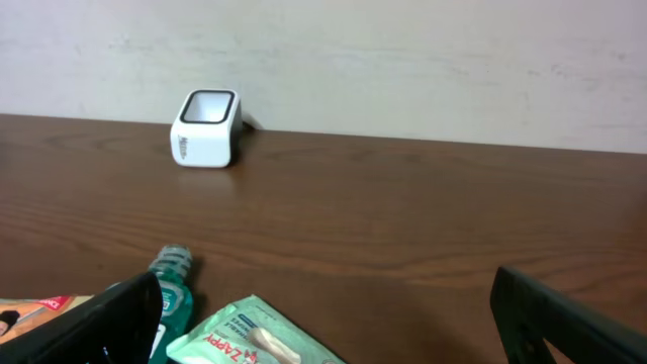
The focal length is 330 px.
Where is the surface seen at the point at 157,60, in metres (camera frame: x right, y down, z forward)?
(-0.288, -0.212, 0.574)

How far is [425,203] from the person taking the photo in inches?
16.90

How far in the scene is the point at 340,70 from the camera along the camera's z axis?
548mm

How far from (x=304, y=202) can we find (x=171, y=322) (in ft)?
0.725

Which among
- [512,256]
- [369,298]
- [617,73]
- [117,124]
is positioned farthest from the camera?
[117,124]

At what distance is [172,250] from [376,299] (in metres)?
0.192

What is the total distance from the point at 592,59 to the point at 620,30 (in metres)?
0.044

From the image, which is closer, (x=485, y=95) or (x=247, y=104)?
(x=485, y=95)

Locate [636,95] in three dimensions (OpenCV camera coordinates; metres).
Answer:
(0.499, -0.134, 0.514)

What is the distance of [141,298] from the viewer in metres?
0.085

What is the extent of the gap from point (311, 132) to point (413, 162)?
19.6 centimetres

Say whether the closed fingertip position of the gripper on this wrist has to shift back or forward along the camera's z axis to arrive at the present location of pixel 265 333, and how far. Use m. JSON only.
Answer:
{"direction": "forward", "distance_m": 0.137}

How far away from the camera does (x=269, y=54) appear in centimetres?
54.8

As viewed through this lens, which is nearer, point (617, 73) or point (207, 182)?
point (207, 182)

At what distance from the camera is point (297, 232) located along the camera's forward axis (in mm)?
376

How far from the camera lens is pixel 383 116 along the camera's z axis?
579 mm

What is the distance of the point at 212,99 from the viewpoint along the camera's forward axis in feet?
1.682

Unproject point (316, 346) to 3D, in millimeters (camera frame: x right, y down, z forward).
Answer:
(-3, 120, 237)

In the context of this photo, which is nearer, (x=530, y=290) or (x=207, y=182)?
(x=530, y=290)

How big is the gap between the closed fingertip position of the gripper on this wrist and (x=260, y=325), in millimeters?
167

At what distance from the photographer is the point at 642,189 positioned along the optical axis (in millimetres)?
468

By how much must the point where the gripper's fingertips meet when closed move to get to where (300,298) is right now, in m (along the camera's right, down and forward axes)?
(-0.018, 0.072, 0.202)

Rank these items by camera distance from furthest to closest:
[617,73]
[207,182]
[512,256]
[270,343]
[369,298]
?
[617,73] > [207,182] > [512,256] > [369,298] > [270,343]

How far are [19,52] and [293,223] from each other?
24.73 inches

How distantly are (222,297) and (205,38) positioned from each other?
0.438m

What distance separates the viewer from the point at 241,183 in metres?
0.462

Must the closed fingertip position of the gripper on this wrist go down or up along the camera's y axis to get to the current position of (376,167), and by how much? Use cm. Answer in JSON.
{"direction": "up", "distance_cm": 5.5}
